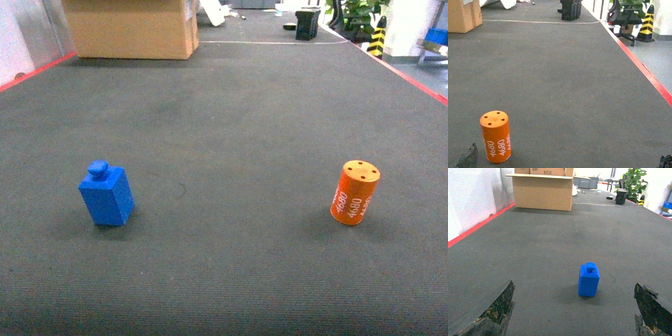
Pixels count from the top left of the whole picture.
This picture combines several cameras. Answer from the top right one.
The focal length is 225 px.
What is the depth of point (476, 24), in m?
1.280
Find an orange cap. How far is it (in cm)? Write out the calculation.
Position in the image: (495, 137)
Edges: (492, 111), (502, 162)
Span in pixels = √((502 − 492)² + (162 − 111)²) = 52 px
Actual span ≈ 9.0 cm
Depth = focal length × actual span / span in pixels = 225 × 9.0 / 52 = 38.9 cm
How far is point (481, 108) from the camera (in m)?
0.538
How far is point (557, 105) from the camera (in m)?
0.557
